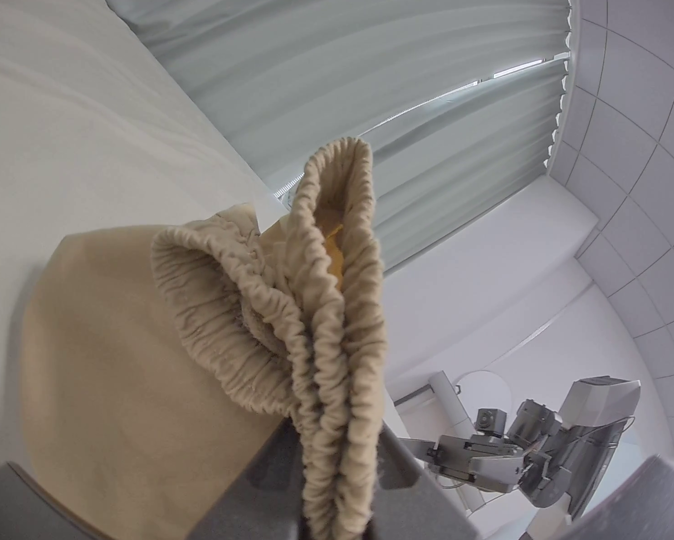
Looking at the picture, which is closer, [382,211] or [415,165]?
[415,165]

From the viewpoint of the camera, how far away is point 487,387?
2.056m

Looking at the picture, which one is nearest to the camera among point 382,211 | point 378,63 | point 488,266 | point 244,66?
point 244,66

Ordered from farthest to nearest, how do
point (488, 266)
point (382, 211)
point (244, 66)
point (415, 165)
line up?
point (488, 266)
point (382, 211)
point (415, 165)
point (244, 66)

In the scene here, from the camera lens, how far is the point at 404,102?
41.96 inches

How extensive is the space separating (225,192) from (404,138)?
110.1 centimetres

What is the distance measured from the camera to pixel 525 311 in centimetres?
218.2

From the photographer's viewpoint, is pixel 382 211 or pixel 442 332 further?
pixel 442 332

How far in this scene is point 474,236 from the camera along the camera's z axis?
2.099m

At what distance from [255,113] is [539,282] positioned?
286.1 centimetres

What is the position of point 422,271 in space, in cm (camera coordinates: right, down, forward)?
(80.0, 0.9, 215.0)

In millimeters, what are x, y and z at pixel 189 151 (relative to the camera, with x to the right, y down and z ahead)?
(-351, -289, 472)

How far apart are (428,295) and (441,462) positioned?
6.547 feet

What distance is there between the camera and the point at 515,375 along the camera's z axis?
6.562ft

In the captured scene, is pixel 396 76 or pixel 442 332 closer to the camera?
pixel 396 76

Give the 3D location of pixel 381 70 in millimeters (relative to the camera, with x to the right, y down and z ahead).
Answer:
(217, -936, 902)

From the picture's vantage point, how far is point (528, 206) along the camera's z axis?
2.016 meters

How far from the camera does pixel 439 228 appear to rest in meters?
2.022

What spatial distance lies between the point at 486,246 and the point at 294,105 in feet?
6.656

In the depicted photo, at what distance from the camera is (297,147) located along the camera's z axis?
1090 mm

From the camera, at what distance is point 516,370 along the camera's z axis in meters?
2.014

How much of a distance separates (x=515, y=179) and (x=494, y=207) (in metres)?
0.357

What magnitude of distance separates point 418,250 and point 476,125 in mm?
1173
